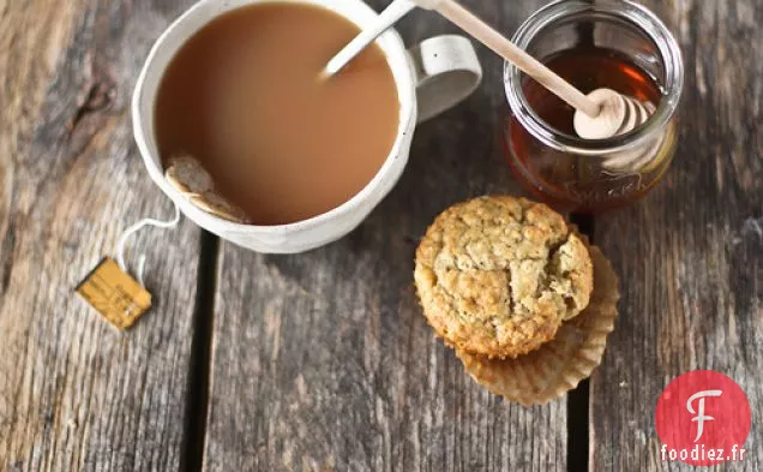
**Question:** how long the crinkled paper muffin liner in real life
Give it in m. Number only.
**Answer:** 0.063

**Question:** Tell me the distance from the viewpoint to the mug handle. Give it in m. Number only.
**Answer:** 0.559

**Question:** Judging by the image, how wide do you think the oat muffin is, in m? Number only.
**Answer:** 0.068

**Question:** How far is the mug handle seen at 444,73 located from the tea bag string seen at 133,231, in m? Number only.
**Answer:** 0.147

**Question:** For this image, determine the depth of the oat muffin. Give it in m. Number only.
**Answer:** 0.543

